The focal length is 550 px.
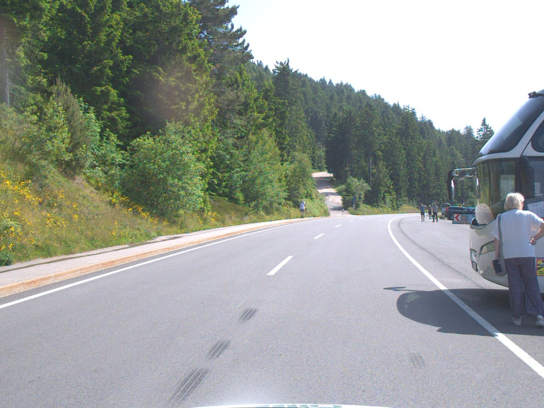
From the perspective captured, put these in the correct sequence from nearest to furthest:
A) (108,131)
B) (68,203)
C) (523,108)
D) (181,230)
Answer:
1. (523,108)
2. (68,203)
3. (181,230)
4. (108,131)

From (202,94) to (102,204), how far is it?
20.5 m

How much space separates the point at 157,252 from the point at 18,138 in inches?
391

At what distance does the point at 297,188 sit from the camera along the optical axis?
6595 centimetres

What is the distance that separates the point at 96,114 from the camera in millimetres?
30722

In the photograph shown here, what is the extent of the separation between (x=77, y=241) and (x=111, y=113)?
1660cm

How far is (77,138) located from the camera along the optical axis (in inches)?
905

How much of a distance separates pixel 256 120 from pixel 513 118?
47089 mm

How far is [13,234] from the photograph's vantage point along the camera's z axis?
1344 centimetres

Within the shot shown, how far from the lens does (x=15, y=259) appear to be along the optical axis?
503 inches

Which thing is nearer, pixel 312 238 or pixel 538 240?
pixel 538 240

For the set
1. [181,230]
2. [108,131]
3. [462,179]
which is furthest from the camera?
[108,131]

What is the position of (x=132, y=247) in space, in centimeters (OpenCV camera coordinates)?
(-445, 132, 1748)

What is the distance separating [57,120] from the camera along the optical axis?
20.2 metres

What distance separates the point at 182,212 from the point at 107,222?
10.7 metres

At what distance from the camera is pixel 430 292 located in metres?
9.60

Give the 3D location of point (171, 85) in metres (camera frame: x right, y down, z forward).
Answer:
(-6.06, -6.78, 32.97)

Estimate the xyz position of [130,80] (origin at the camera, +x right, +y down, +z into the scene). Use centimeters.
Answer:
(-932, -771, 3595)

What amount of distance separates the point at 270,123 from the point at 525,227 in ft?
185

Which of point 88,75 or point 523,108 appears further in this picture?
point 88,75

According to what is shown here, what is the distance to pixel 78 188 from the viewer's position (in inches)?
857

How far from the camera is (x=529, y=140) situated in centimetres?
803

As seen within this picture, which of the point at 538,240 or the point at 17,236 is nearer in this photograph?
the point at 538,240
